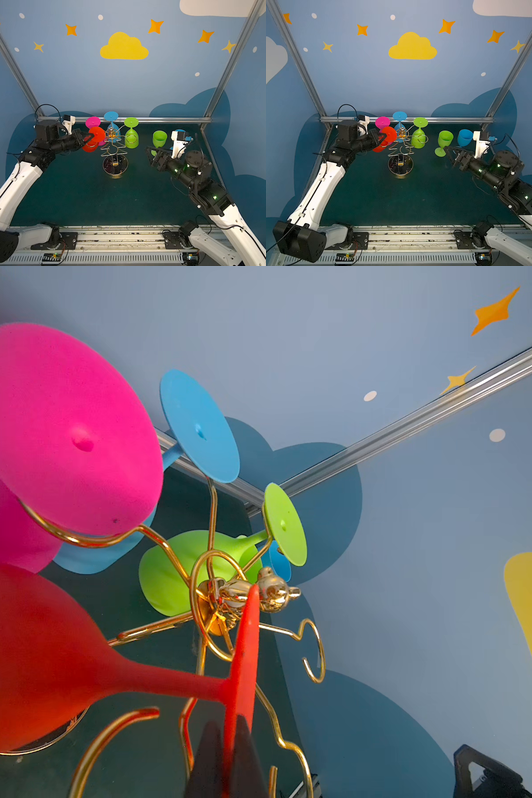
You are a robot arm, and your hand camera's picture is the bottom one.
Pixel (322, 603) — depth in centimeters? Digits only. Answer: 83.5
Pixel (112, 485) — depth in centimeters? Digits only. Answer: 11.6
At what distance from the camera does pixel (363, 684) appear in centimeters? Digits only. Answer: 75.8
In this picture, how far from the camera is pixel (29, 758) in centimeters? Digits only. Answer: 26.6
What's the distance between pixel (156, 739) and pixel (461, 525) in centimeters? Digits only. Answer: 72.2
